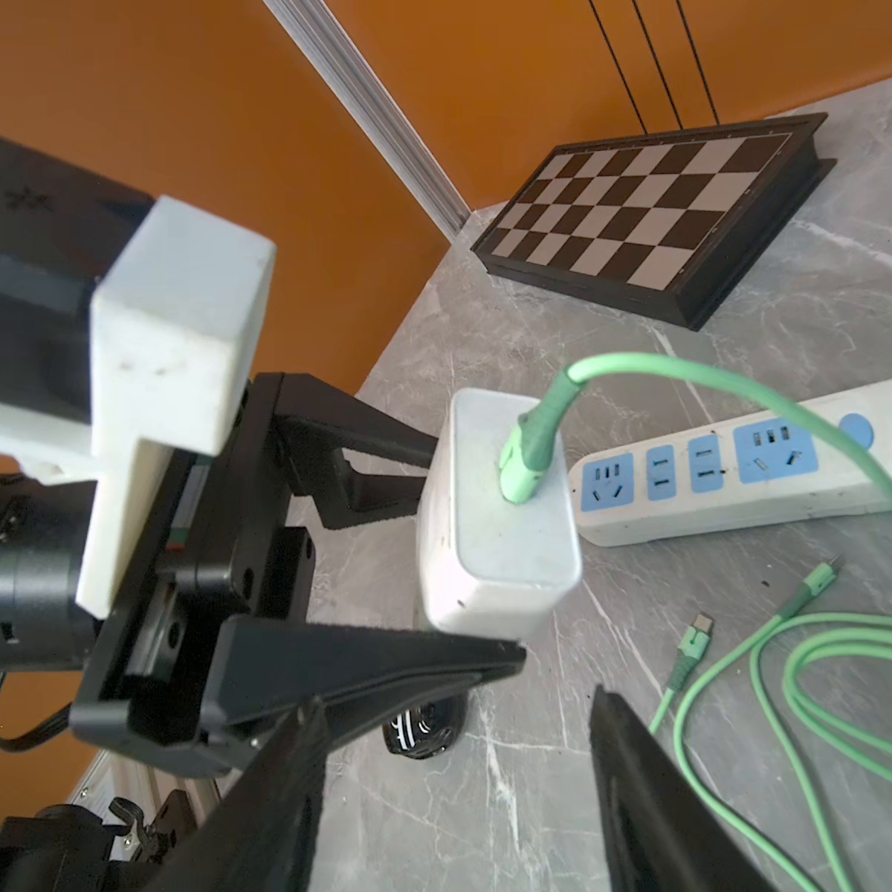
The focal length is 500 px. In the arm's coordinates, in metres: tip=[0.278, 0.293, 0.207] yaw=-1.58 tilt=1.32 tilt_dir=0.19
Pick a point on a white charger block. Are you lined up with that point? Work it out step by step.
White charger block: pixel (502, 562)
Spot straight below the gripper: (758, 859)
Offset right in the image ≈ 0.011 m (measured parallel to the ground, though from here the point appears left of the landing spot)
Offset up in the image ≈ 0.028 m
Image right, in the arm's axes = (cos(yaw), sin(yaw)) = (cos(-1.58), sin(-1.58)) = (-0.009, -1.000)
Image up, in the arm's axes = (-sin(yaw), cos(yaw)) = (1.000, -0.009)
Move = offset right × image right + offset up × image up = 0.011 × (-0.009, -1.000) + 0.028 × (1.000, -0.009) = (0.028, -0.011) m
Goal = tip + move = (0.278, 0.293) + (0.028, -0.011) = (0.306, 0.282) m
Distance to move = √(0.028² + (-0.011)²) = 0.030 m
Lined up (within 0.02 m)? 0.030 ≥ 0.02, so no
